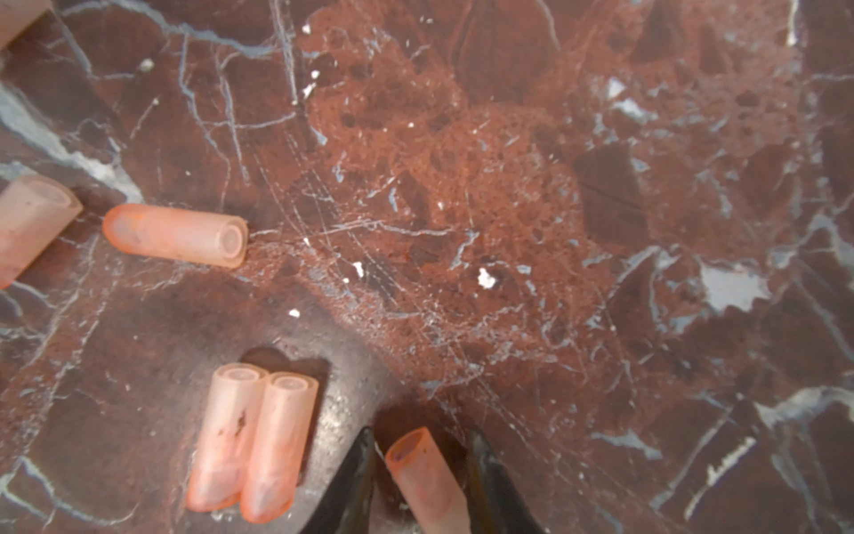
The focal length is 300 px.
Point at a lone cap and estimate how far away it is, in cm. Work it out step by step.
Pixel: (176, 236)
Opposite edges: (171, 259), (178, 208)
Span in pixels = √((178 − 171)² + (259 − 208)²) = 51 px
Real span ≈ 1.5 cm
Depth = focal length × real span ÷ span in pixels = 300 × 1.5 ÷ 51 = 8.8 cm
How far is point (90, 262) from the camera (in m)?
0.105
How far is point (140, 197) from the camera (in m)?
0.105
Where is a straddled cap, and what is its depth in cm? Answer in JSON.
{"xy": [427, 481], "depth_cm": 9.6}
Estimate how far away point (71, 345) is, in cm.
10.4
